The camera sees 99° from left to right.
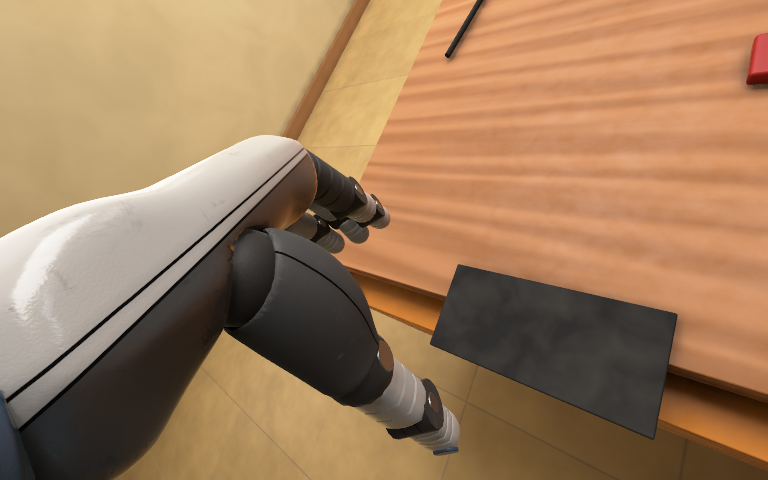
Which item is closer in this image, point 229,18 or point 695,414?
point 695,414

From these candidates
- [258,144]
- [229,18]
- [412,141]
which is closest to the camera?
[258,144]

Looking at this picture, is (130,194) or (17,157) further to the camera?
(17,157)

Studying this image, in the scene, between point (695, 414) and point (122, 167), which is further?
point (122, 167)

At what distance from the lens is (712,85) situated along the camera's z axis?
1.296ft

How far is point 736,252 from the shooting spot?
32.2 centimetres

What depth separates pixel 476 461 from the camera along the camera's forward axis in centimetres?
99.8

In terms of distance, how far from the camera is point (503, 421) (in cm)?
100.2

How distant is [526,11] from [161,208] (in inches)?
29.93

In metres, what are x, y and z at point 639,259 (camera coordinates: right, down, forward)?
(0.281, 0.021, 0.363)

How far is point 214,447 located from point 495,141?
1.901 m

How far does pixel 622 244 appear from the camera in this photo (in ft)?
1.240

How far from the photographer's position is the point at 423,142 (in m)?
0.630

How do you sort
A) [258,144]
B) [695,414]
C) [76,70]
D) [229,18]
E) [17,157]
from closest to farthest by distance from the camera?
[258,144] < [695,414] < [17,157] < [76,70] < [229,18]

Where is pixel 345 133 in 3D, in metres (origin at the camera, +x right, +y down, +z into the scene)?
(-0.250, -0.693, 2.146)

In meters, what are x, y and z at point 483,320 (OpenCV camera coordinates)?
(0.127, 0.103, 0.421)

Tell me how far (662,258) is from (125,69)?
2.320 m

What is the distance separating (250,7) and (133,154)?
119.9 cm

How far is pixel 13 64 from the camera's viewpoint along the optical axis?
1.435m

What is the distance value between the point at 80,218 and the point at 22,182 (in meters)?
2.157

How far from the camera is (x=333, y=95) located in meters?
2.448

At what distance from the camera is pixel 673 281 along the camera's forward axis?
339mm

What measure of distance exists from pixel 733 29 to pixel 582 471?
97.8cm
